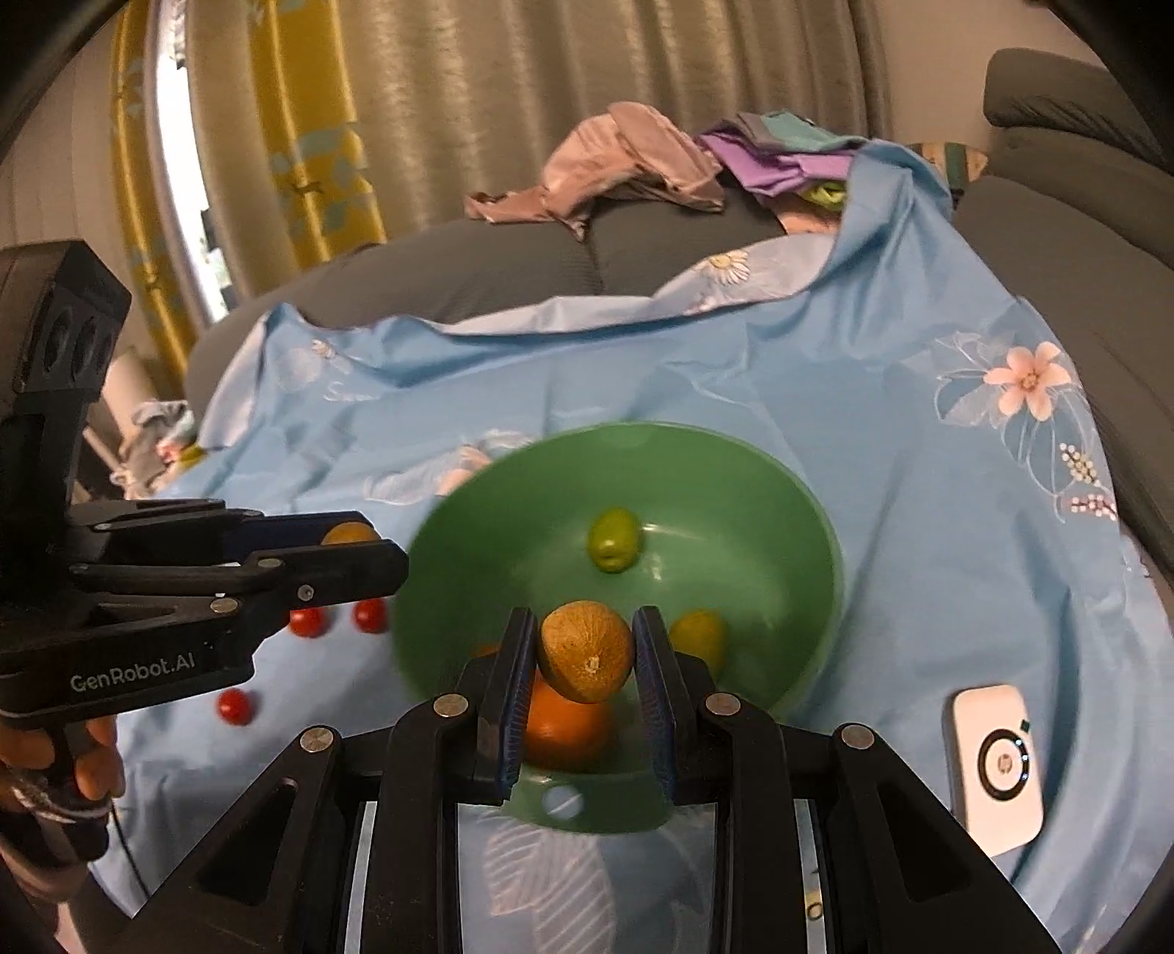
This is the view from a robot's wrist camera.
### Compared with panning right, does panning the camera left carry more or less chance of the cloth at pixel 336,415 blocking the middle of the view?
more

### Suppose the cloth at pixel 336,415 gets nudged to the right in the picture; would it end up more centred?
yes

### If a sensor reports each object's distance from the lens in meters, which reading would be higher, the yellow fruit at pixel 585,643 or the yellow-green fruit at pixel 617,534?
the yellow-green fruit

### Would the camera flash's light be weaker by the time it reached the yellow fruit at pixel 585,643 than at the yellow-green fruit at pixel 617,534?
no

